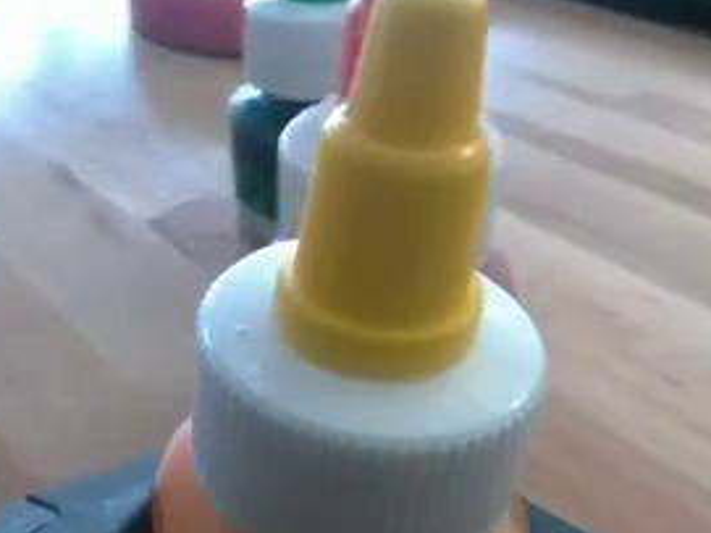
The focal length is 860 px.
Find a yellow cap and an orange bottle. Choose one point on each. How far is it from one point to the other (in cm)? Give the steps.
Yellow cap: at (381, 295), depth ≈ 6.2 cm
Orange bottle: at (334, 513), depth ≈ 6.4 cm
Gap in the image plane ≈ 1.7 cm
Depth gap = 6.4 − 6.2 = 0.2 cm
Distance = √(gap in the image plane² + depth gap²) = √(1.7² + 0.2²) = 1.7 cm
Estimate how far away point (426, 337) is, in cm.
6.3
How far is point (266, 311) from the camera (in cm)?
6.9
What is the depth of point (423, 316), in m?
0.063
